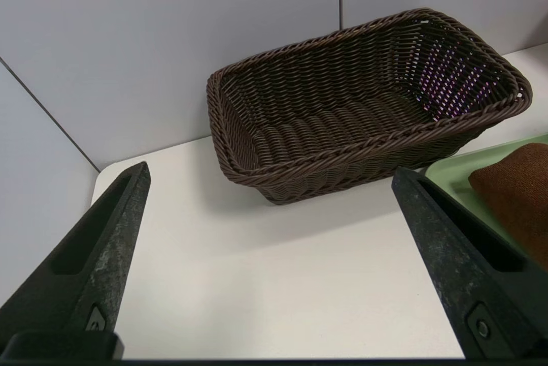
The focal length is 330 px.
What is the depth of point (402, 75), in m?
0.444
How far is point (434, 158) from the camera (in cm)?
36.0
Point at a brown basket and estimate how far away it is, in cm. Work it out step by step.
Position in the image: (352, 147)
Edge pixels: (214, 146), (507, 61)
Size in the image = sqrt((507 - 214)**2 + (146 - 61)**2) = 305 px
True size ~ 29.6 cm
Distance = focal length * true size / size in the image = 330 * 29.6 / 305 = 32.0 cm
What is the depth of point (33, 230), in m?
0.365
